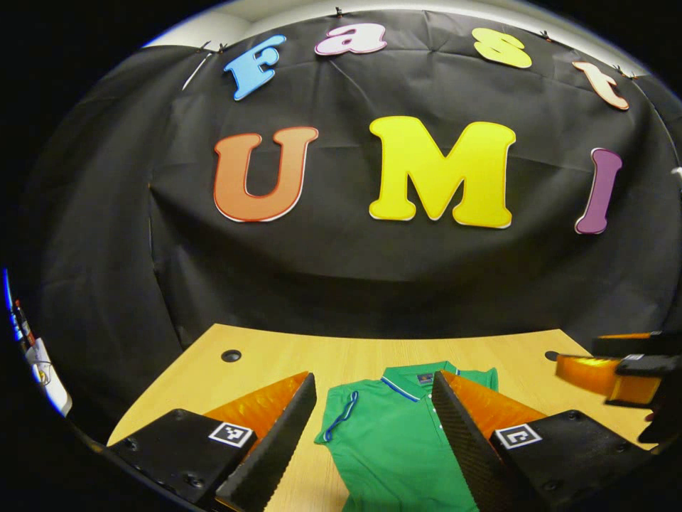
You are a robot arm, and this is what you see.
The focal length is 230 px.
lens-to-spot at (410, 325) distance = 0.575 meters
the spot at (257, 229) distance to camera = 0.546 meters
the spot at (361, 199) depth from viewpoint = 0.502 meters
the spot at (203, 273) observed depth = 0.593 meters
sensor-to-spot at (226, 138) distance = 0.485 meters
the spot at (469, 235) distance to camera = 0.477 meters
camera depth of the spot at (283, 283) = 0.580 meters
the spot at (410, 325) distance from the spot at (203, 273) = 0.622 meters
